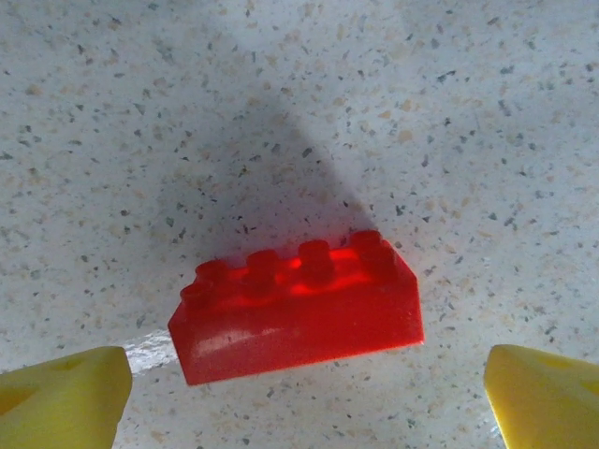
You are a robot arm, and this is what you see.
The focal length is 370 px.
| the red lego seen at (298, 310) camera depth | 93 millimeters. |
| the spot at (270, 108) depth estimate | 107 millimeters. |
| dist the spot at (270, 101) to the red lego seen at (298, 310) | 60 millimeters. |
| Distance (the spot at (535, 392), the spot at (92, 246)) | 126 millimeters. |
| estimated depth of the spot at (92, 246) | 117 millimeters. |
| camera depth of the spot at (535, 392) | 75 millimeters. |
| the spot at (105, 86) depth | 105 millimeters. |
